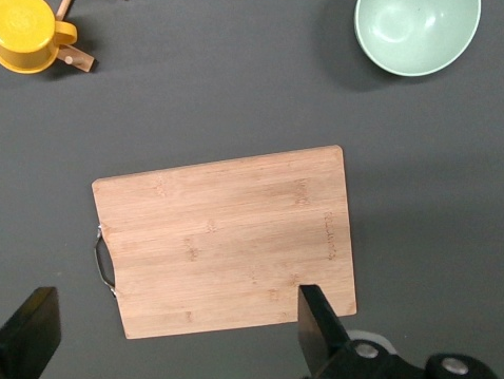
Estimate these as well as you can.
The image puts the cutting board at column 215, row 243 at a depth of 55.0 centimeters.
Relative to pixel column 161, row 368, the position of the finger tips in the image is higher.
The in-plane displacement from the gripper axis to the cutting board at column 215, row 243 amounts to 2.3 centimeters right and 8.6 centimeters down.
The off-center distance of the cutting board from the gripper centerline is 2.3 centimeters right.
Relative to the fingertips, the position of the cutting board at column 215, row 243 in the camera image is higher.
